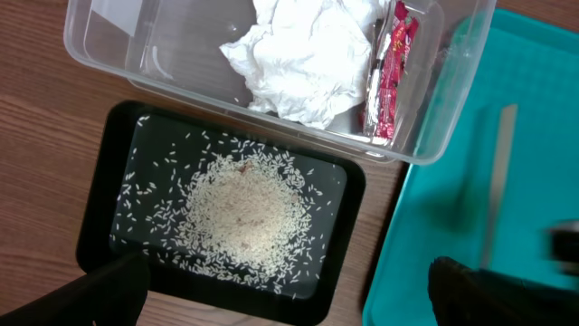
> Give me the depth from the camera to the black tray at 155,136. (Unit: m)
approximately 0.329 m
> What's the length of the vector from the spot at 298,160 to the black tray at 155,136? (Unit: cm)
approximately 16.3 cm
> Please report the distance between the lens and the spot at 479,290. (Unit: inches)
approximately 2.8 in
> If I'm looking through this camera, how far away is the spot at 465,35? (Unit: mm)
approximately 255 mm
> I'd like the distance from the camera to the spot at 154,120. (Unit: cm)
approximately 32.8 cm
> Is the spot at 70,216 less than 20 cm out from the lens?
no
